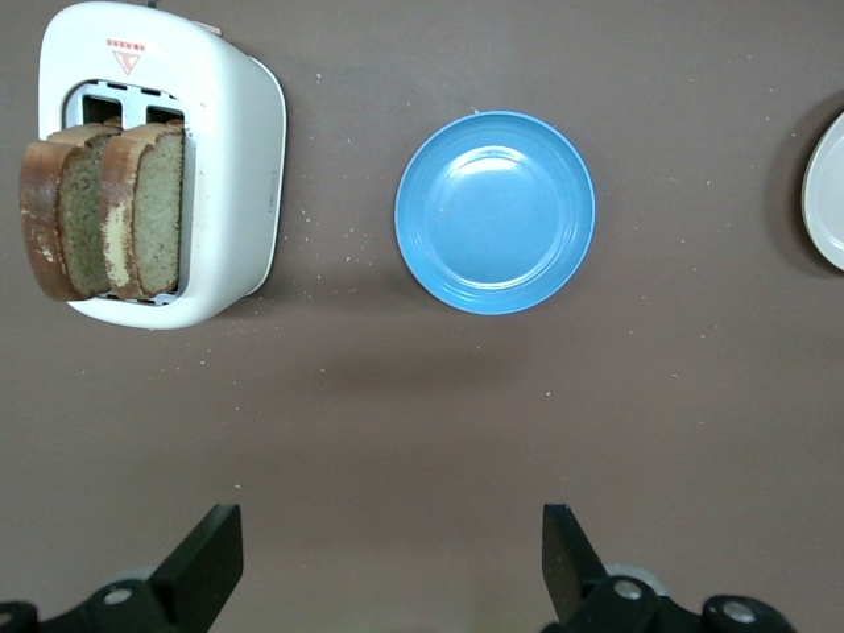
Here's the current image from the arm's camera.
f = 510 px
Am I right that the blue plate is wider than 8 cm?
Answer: yes
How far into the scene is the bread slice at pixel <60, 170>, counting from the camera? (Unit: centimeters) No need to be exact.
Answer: 29
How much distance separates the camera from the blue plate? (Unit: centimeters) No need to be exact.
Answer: 52
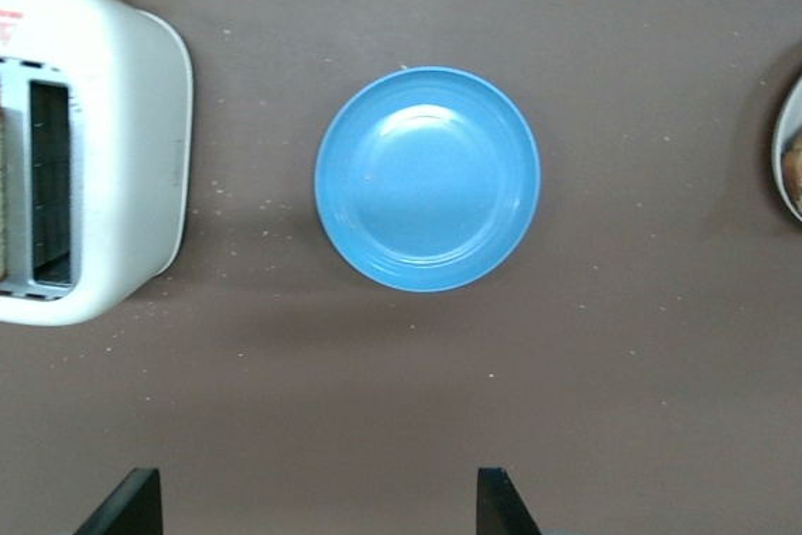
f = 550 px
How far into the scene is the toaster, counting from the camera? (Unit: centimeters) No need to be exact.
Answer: 32
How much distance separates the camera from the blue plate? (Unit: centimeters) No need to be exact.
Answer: 50
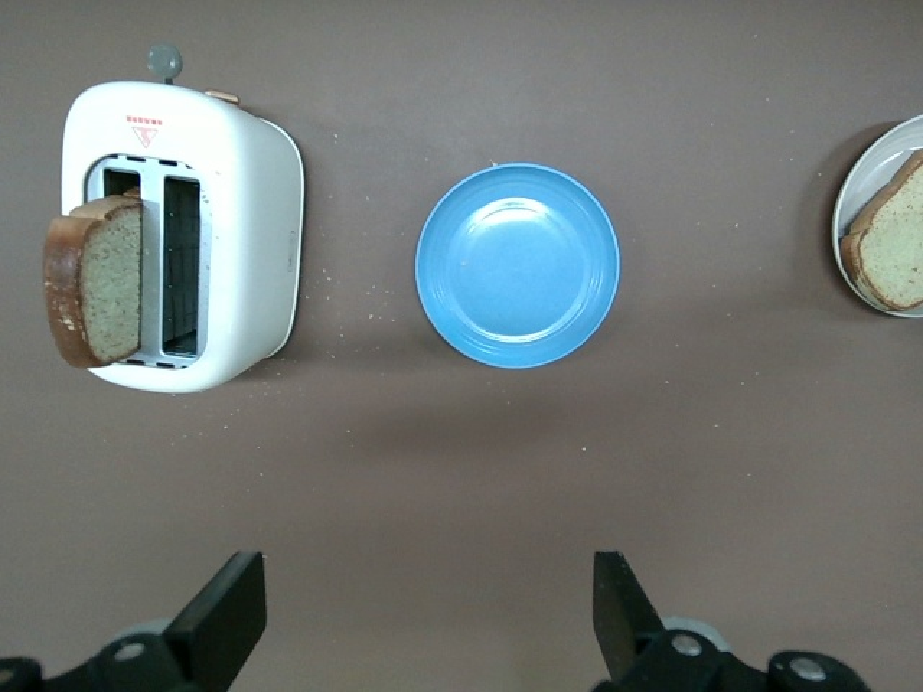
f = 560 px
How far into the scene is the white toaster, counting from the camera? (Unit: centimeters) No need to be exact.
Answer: 39
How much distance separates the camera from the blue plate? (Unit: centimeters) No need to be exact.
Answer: 56
